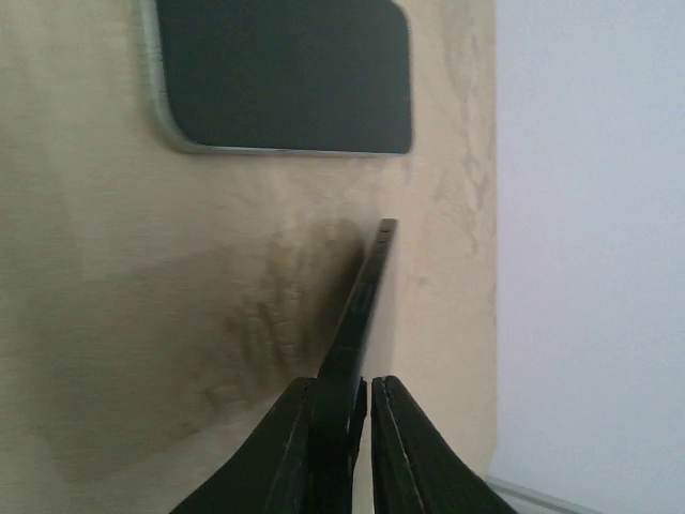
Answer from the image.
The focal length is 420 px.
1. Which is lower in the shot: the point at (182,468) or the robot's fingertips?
the point at (182,468)
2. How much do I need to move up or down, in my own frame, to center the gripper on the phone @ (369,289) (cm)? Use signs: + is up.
0.7
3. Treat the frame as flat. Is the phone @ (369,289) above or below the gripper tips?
above
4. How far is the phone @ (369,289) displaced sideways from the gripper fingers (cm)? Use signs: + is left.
-0.7
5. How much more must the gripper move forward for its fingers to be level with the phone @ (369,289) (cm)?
3.7
